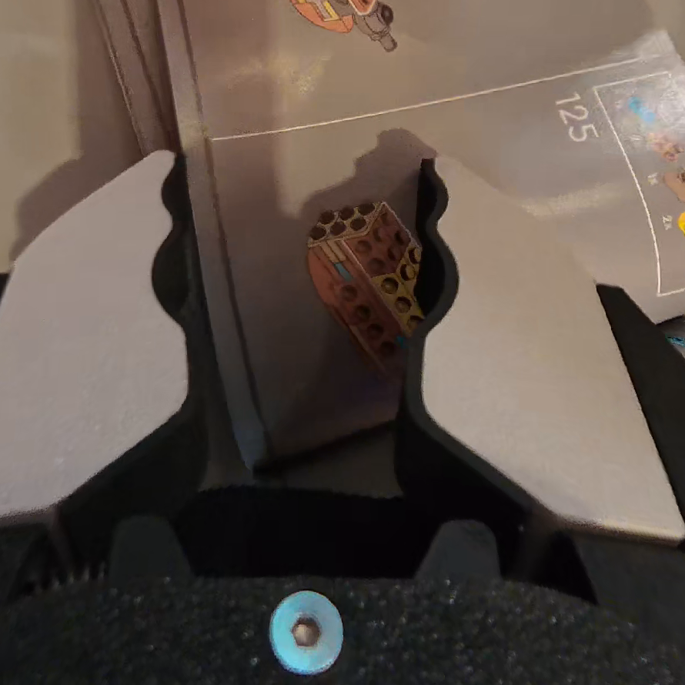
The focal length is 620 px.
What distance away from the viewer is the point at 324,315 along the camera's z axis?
0.512 ft

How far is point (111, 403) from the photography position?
0.075 metres

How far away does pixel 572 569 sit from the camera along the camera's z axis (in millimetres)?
68

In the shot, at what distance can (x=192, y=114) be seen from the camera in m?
0.143

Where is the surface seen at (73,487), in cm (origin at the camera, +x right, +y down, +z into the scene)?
(-2.8, 1.4, 6.7)

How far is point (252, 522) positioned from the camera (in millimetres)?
175

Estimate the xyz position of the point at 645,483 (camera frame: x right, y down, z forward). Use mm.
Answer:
(32, 14, 73)

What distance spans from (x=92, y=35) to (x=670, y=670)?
158 millimetres

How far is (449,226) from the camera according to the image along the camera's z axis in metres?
0.104

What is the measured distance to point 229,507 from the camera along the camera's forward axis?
174 mm

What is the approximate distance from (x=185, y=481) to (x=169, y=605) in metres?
0.025

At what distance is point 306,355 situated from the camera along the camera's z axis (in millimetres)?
158

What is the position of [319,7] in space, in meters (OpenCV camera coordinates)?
(-0.006, -0.087, 0.146)

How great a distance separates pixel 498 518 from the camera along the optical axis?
0.240ft
